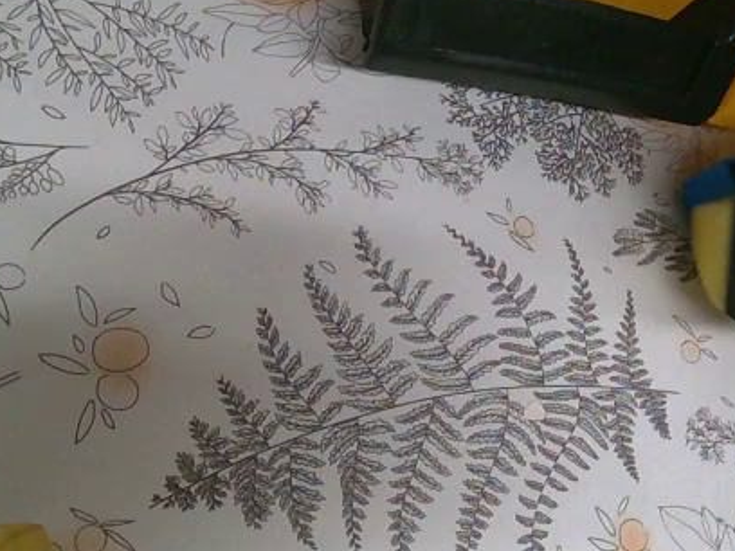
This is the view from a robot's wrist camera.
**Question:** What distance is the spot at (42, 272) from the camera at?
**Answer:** 6.6 in

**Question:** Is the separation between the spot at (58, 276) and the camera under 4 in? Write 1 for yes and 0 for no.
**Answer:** 0

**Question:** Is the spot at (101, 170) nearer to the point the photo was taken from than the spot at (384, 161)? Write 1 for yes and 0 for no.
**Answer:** 1

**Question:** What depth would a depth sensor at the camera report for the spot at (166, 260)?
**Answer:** 7.1 in

